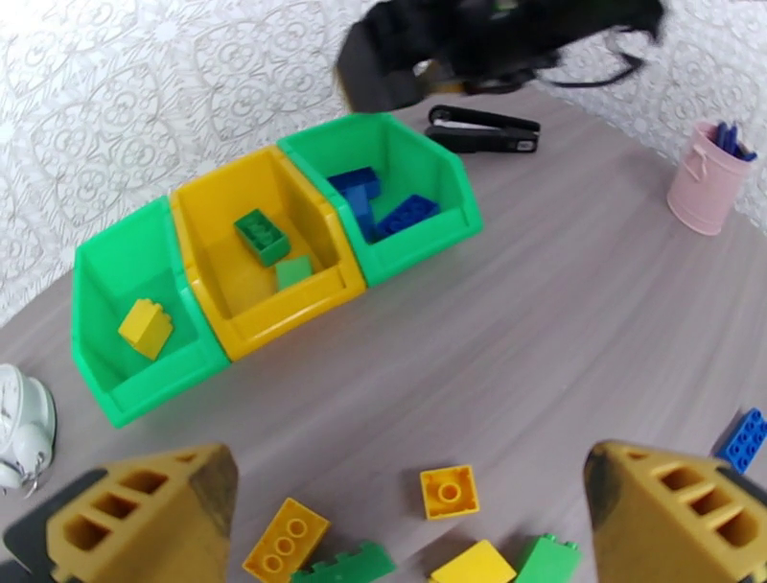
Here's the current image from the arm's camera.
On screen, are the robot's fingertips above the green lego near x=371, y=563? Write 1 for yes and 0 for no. 1
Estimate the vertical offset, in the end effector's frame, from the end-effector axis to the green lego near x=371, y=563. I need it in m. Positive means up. -0.142
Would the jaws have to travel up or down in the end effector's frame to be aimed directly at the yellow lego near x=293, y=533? down
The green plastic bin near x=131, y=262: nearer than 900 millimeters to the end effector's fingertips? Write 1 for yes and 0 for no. 1
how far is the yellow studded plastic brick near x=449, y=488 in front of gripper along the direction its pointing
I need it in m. 0.081
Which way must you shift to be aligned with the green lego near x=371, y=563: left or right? left
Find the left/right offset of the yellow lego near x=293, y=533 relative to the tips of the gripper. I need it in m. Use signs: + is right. -0.071
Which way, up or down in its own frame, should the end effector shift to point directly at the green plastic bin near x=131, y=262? down
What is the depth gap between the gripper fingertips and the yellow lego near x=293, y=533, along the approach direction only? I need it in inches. 2.1
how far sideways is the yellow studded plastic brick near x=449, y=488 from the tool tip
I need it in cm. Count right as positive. +2.7
